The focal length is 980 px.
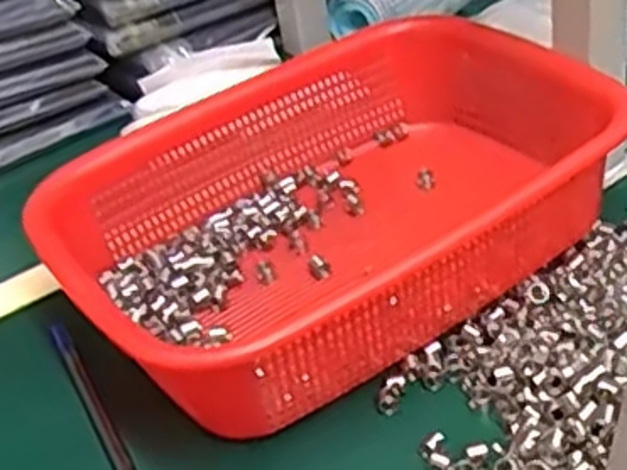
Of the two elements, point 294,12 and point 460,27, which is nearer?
point 460,27

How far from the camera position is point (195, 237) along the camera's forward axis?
1.854 ft

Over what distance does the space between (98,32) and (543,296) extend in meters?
0.419

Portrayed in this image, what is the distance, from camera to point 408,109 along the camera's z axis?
2.053ft

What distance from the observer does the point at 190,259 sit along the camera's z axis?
547 millimetres

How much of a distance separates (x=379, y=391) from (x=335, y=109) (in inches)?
8.72

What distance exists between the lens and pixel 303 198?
58.8 cm

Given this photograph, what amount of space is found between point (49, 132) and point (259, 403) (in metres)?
0.383

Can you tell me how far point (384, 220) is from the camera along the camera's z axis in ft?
1.855

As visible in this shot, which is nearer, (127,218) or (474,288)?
(474,288)

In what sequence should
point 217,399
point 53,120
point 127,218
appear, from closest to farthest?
point 217,399 < point 127,218 < point 53,120

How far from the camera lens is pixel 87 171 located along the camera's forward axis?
0.544 meters

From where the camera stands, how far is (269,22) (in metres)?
0.825

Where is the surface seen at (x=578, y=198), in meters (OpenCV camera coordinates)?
(0.139, -0.019, 0.505)

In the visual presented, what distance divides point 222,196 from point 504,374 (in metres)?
0.228

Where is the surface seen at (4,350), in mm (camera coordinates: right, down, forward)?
(-165, 62, 539)

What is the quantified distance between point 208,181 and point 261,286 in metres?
0.095

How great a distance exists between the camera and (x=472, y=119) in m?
0.615

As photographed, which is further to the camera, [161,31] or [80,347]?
[161,31]

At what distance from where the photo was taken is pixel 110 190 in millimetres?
555

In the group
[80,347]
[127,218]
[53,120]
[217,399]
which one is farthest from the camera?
[53,120]

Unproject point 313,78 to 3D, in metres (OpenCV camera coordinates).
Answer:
(0.000, -0.096, 0.606)

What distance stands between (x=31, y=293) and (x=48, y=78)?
214 mm
